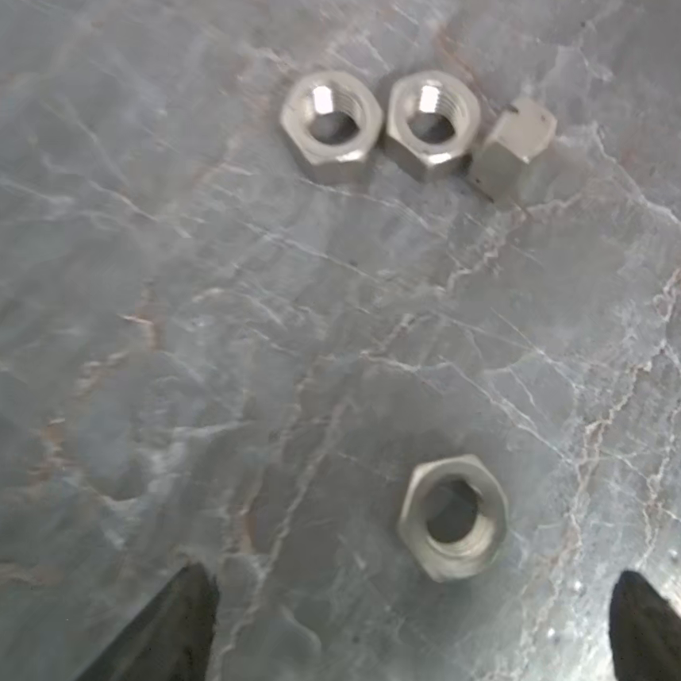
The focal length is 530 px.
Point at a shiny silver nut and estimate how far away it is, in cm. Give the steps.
Position in the image: (328, 117)
Endpoints: (291, 145), (380, 105)
Size in the image = √((380 - 291)² + (145 - 105)²) = 98 px
Actual size ≈ 2.4 cm
Depth = focal length × actual size / size in the image = 530 × 2.4 / 98 = 13.0 cm
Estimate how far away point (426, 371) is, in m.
0.131
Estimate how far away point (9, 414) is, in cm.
11.8
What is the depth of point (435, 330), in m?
0.133
